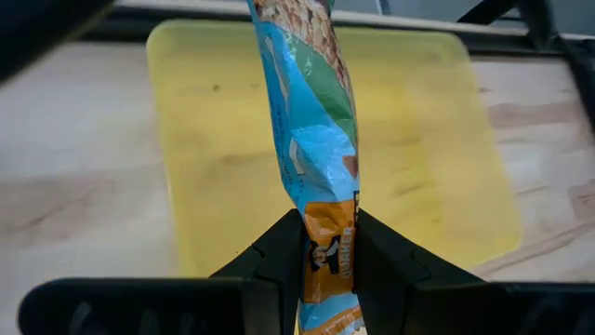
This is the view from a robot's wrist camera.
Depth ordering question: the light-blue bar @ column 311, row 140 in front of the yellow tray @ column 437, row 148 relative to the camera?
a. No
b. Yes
b

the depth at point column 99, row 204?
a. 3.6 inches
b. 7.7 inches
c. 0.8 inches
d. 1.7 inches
b

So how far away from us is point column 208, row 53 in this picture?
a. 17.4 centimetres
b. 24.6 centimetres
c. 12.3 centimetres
b

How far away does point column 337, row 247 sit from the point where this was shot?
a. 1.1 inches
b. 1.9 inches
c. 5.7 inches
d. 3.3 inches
d

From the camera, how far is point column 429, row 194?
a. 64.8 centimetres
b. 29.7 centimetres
b

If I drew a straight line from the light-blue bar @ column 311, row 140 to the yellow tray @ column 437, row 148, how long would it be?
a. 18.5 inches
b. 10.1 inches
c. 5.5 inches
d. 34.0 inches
b

